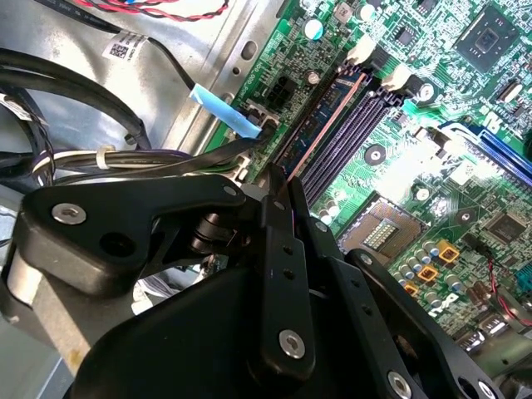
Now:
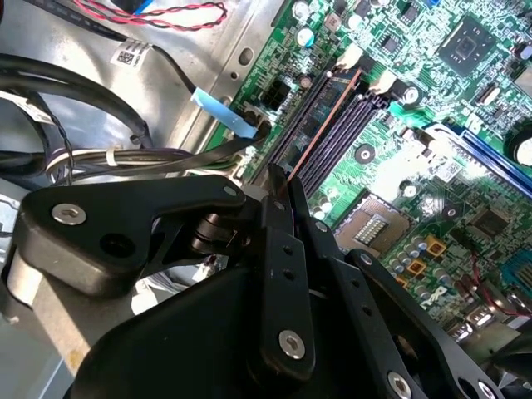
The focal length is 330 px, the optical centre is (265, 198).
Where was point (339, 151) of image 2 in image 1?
[348, 152]
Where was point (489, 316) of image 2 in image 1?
[502, 324]
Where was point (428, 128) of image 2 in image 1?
[444, 127]
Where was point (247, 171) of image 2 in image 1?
[250, 173]
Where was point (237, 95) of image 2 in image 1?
[239, 91]
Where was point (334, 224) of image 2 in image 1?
[341, 229]
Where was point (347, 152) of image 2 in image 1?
[356, 153]
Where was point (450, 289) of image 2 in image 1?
[461, 296]
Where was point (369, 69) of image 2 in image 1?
[382, 63]
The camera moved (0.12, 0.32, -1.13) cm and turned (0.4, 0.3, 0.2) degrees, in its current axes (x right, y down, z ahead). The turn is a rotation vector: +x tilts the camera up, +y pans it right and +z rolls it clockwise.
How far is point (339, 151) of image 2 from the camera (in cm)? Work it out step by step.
Same point in image 1: (348, 152)
Lens distortion: small
With the camera's turn undone = (348, 152) rotated by (-0.4, -0.3, -0.2) degrees = (346, 154)
Parallax in x = 346 − 339 = 7 px, too small to triangulate
Depth by eye ≈ 18.7 cm
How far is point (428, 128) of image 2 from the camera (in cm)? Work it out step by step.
Same point in image 1: (444, 127)
Lens distortion: small
With the camera's turn undone = (444, 127) rotated by (-0.4, -0.3, -0.2) degrees = (441, 129)
Parallax in x = 441 − 428 = 13 px
Pixels from centre = 441 − 265 = 176 px
Depth = (focal length × move right − pixels from centre × move ahead) ÷ parallax = (330 × 0.12 − 176 × (-1.13)) ÷ 13 = (39.6 − (-198.88)) ÷ 13 = 238.48 ÷ 13 = 18.3 cm
